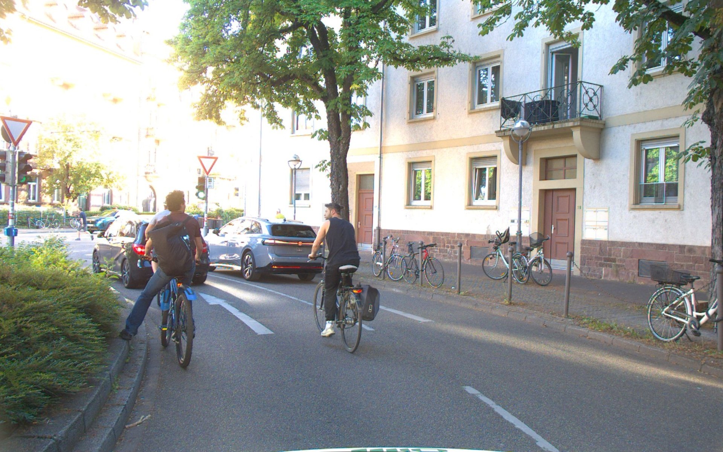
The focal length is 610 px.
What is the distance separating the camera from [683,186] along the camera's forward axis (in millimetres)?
13907

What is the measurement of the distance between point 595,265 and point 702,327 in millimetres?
8668

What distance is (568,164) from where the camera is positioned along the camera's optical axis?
18.6 m

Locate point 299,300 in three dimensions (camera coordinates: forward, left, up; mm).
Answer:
(11529, 1298, -1413)

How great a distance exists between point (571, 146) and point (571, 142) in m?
0.13

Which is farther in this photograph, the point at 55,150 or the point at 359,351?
the point at 55,150

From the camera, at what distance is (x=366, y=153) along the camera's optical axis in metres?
24.3

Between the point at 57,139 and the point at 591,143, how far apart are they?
41.6m

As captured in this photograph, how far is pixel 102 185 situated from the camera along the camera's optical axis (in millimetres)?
47734

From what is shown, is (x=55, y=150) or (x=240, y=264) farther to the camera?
(x=55, y=150)

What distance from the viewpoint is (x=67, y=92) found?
2065 inches

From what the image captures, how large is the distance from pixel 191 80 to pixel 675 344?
51.0 feet

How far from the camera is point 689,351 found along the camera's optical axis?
292 inches

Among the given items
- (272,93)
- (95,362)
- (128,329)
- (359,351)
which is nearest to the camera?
(95,362)

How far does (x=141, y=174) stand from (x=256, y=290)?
5360cm

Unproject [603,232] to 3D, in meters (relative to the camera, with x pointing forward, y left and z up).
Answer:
(15.96, -6.20, -0.25)

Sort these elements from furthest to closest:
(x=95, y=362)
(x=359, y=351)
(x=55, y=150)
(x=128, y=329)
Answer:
(x=55, y=150), (x=359, y=351), (x=128, y=329), (x=95, y=362)

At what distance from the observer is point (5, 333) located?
14.4ft

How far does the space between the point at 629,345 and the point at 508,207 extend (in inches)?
434

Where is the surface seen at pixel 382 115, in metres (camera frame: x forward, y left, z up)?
(23.59, -0.57, 3.95)

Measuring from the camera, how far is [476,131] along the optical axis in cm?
2015

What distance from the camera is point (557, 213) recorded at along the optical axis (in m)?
17.7

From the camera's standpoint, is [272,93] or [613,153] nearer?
[613,153]
